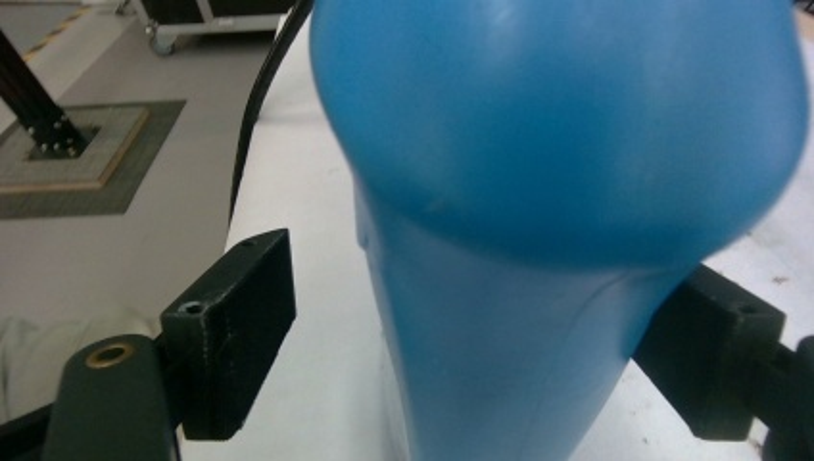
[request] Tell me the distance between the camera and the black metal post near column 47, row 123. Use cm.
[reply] ~126.4 centimetres
